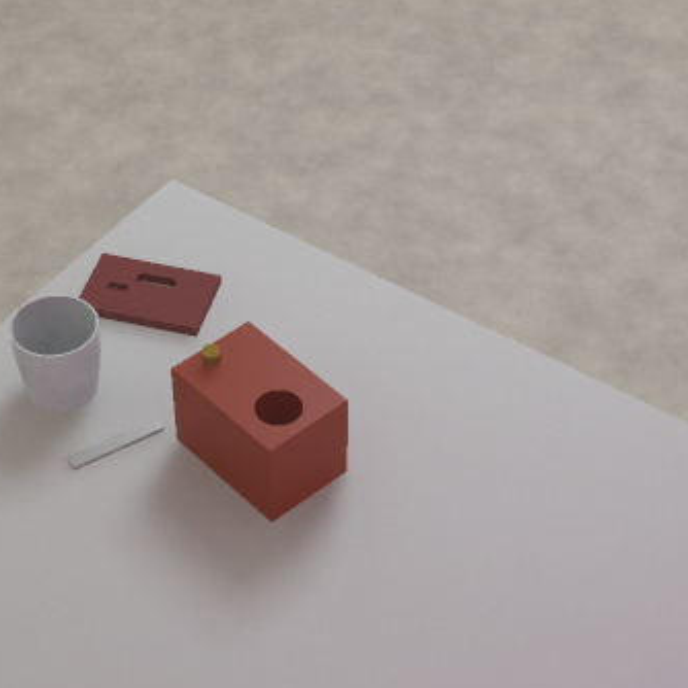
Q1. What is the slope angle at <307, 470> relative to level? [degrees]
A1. 90

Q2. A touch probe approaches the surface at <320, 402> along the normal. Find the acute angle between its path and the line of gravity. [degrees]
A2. 1

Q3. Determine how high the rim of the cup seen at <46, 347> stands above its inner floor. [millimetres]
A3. 58

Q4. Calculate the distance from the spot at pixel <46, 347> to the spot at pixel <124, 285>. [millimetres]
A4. 91

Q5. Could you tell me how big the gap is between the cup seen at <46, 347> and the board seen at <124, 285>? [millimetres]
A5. 48

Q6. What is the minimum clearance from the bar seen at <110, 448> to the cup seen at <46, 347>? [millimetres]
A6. 38

